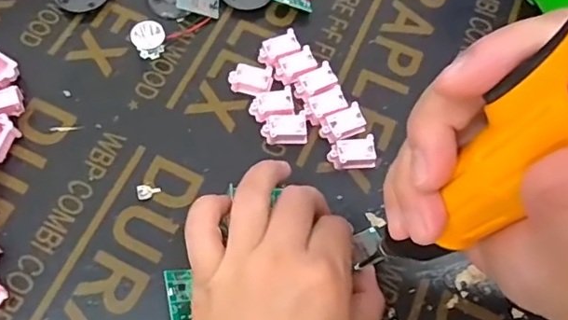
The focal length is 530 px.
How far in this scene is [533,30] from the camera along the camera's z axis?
0.164 metres

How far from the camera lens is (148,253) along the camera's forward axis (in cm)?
32.1

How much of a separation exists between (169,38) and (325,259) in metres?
0.212

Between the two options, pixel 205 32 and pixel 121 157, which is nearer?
pixel 121 157

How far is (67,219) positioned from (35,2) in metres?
0.178

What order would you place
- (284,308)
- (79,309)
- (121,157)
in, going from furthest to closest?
(121,157) > (79,309) > (284,308)

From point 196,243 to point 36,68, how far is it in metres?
0.196

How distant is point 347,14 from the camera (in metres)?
0.403

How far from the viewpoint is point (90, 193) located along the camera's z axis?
0.332 meters

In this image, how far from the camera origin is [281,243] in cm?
26.1

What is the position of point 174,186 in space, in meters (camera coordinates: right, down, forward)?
(-0.071, 0.017, 0.338)

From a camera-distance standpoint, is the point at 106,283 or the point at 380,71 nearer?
the point at 106,283

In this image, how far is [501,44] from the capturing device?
0.167 metres

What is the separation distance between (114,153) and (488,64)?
25.0 cm

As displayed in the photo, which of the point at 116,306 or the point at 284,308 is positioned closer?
the point at 284,308

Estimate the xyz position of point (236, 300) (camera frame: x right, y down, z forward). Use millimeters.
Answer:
(-24, 67, 254)

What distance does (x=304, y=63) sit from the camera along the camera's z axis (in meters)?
0.369

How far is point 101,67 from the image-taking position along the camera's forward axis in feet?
1.206

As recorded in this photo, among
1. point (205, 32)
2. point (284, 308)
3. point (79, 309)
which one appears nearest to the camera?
point (284, 308)

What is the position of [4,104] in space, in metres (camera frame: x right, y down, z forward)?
(-0.183, -0.036, 0.330)

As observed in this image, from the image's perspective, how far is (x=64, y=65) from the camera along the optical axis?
366 mm

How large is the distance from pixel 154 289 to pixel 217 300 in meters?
0.068

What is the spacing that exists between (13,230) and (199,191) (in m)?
0.118
